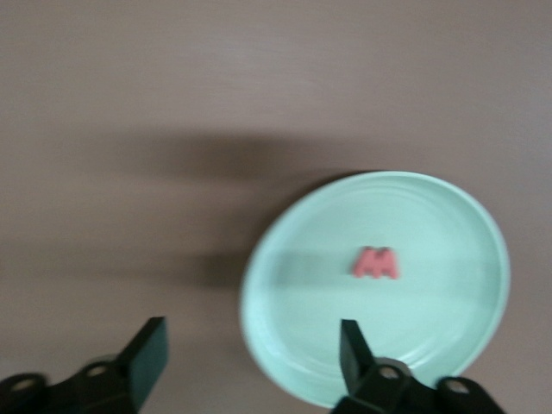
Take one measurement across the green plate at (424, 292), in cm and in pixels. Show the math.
Physical size ~ 19.6 cm
Edge pixels: (241, 311), (507, 257)
Apparent size = sqrt((507 - 241)**2 + (311 - 257)**2) = 271 px
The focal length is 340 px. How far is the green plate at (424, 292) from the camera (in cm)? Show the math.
Depth = focal length * physical size / apparent size = 340 * 19.6 / 271 = 24.6 cm
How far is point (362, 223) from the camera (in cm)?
24.9
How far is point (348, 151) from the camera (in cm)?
23.7
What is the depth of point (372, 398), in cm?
9.5
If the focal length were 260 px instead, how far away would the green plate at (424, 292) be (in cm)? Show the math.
Depth = focal length * physical size / apparent size = 260 * 19.6 / 271 = 18.8 cm
